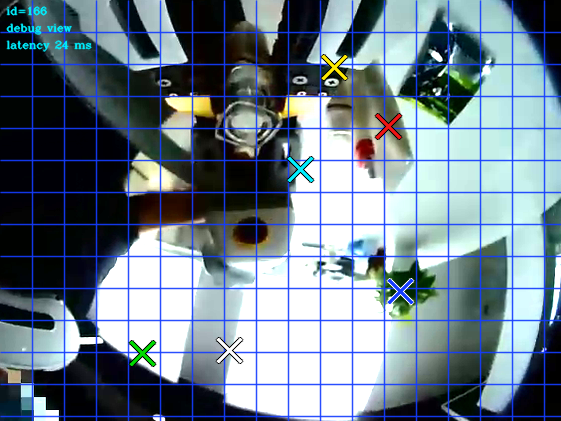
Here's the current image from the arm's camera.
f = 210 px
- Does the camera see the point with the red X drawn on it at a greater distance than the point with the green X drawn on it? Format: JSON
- {"value": false}
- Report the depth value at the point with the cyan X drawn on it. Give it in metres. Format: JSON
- {"value_m": 0.46}
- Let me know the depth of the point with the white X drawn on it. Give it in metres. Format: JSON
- {"value_m": 2.00}
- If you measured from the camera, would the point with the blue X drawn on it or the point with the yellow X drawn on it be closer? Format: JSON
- {"value": "point with the yellow X drawn on it"}
